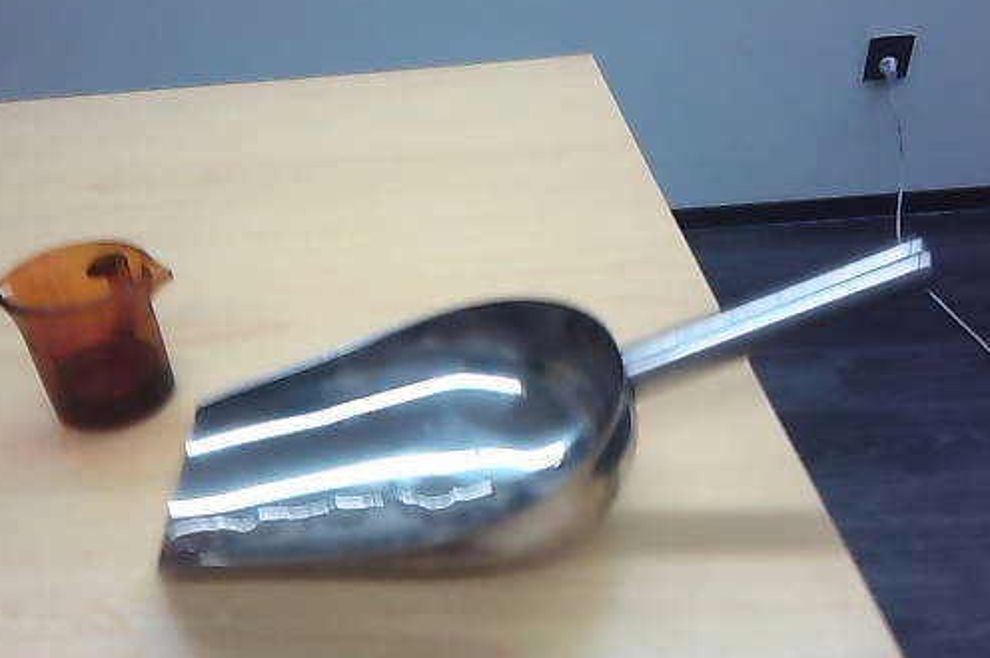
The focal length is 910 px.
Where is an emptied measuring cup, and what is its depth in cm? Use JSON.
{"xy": [76, 300], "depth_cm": 37.5}
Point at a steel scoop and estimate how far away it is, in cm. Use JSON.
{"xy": [462, 439], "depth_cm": 32.0}
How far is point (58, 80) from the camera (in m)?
1.66
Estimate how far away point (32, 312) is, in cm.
34.2
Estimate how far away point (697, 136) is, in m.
1.95
